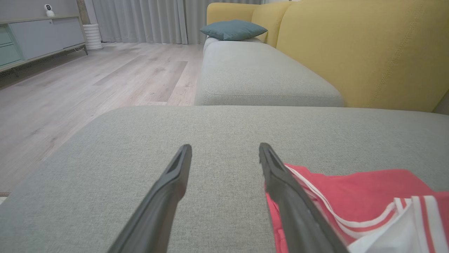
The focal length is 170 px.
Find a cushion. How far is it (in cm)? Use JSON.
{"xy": [234, 30], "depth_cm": 148.9}
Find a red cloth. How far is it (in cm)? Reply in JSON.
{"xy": [360, 199], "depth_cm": 18.4}
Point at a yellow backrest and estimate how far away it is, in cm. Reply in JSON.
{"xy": [372, 43], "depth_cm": 55.8}
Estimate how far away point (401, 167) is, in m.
0.254
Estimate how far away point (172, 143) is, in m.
0.293
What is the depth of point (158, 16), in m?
3.065
